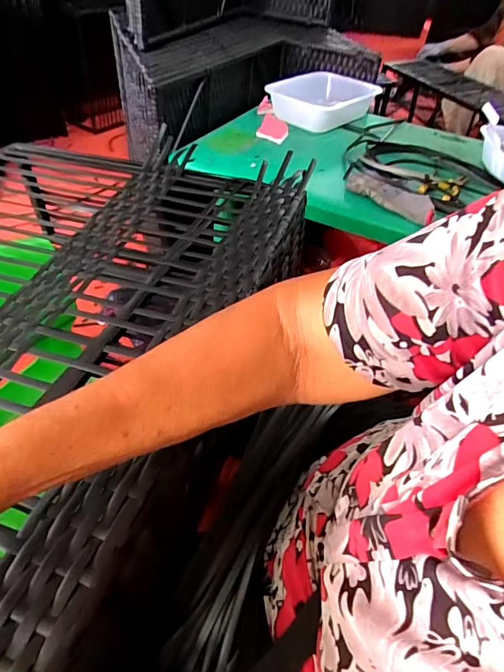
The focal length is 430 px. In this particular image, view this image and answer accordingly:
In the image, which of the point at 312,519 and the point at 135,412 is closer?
the point at 135,412

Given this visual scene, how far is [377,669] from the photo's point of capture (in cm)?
21.7

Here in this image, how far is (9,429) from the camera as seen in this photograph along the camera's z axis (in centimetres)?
23.0

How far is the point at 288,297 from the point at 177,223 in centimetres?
30.3

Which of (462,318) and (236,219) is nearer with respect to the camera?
(462,318)

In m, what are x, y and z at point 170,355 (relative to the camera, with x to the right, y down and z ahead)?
(-0.051, 0.012, 0.270)

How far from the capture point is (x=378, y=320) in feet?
0.809

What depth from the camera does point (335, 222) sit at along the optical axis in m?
0.821

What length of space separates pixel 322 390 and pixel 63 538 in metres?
0.199

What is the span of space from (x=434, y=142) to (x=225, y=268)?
0.913 meters

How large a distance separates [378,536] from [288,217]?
0.417 metres

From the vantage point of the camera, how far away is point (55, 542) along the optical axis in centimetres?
27.9

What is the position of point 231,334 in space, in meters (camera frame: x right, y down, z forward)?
(-0.013, -0.001, 0.284)

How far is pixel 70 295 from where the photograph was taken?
0.447m

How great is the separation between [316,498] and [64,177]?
0.620 m

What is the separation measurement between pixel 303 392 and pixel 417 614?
14.9cm

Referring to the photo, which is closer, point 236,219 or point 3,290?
point 3,290

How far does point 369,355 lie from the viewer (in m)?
0.267

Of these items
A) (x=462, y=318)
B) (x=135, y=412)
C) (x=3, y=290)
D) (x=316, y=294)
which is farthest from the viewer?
(x=3, y=290)

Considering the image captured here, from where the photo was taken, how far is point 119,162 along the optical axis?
0.674m

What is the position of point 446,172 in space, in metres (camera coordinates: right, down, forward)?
(0.425, -0.357, 0.944)

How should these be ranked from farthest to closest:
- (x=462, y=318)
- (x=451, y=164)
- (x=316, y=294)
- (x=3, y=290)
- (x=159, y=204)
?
(x=451, y=164), (x=159, y=204), (x=3, y=290), (x=316, y=294), (x=462, y=318)

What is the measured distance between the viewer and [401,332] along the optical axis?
245 mm
